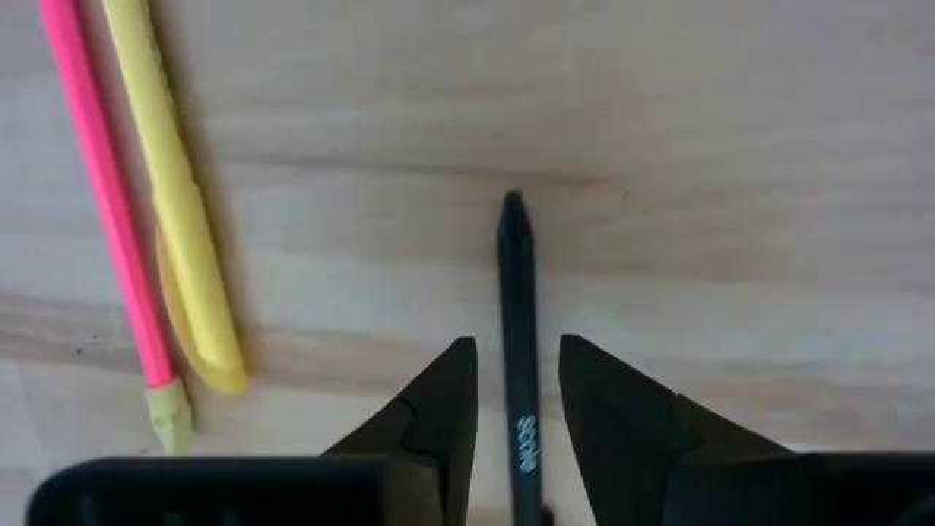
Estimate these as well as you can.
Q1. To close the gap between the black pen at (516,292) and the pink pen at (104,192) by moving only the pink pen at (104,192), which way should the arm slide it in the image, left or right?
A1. right

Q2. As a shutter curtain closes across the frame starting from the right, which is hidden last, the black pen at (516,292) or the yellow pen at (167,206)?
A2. the yellow pen

